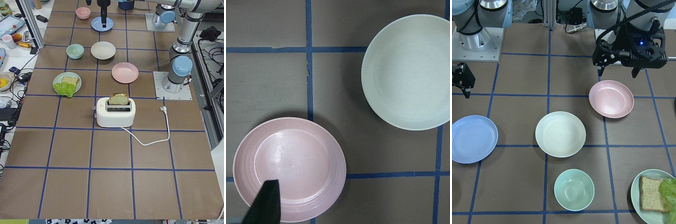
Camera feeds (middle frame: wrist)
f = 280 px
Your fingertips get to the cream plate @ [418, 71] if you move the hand one hundred twenty-seven millimetres right, forty-three millimetres up and three hundred fifty millimetres forward.
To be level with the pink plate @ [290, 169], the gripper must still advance three hundred sixty-two millimetres.
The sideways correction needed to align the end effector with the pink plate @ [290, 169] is one hundred eleven millimetres left.
